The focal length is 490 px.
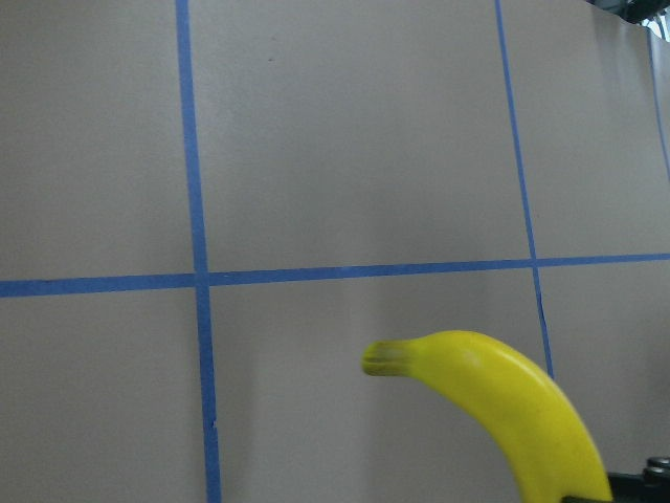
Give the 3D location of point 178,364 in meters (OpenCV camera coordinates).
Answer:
(-0.108, 0.076, 0.336)

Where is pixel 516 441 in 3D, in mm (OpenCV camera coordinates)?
(84, 87, 225)

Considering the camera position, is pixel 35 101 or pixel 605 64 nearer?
pixel 35 101

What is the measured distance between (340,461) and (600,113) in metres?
0.62

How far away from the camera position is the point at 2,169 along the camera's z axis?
29.8 centimetres

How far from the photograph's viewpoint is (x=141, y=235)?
33.6 cm

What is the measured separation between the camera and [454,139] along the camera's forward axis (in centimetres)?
52.7

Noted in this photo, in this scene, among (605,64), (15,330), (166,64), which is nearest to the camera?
(15,330)

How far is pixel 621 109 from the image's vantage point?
74.5 centimetres

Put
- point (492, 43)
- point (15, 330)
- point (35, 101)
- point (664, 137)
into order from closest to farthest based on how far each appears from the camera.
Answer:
point (15, 330), point (35, 101), point (492, 43), point (664, 137)

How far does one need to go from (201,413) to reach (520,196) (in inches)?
16.93

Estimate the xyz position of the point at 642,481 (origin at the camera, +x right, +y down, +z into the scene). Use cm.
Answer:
(14.3, 10.6, 22.5)

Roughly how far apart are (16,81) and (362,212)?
276 mm

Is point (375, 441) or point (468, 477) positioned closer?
point (375, 441)

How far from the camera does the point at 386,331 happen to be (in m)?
0.44

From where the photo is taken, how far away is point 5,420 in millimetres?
279

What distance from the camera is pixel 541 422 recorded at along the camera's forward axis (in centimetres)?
22.0

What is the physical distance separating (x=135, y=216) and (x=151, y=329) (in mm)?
79

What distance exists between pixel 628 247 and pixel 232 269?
23.36 inches

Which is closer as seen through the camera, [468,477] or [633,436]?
[468,477]

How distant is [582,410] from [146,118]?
0.56 metres

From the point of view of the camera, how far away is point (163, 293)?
0.34 m

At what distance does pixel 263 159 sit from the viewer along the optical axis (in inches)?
15.64
